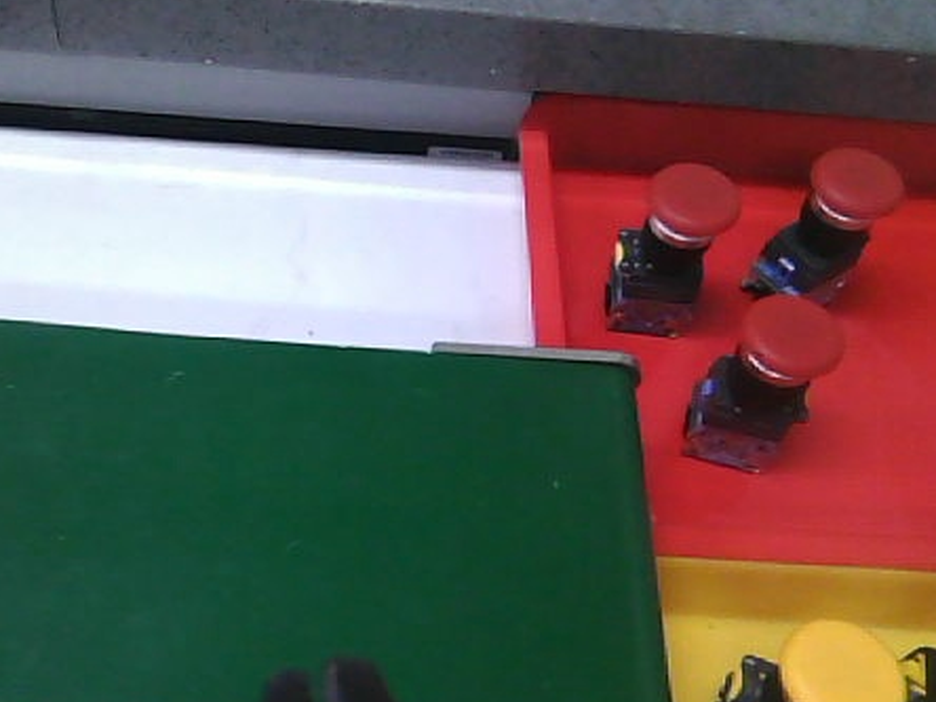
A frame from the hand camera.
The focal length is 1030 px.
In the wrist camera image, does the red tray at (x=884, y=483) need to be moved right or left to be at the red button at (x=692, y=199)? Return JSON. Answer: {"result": "left"}
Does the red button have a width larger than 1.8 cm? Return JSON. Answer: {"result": true}
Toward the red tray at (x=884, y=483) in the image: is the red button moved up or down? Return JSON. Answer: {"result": "down"}
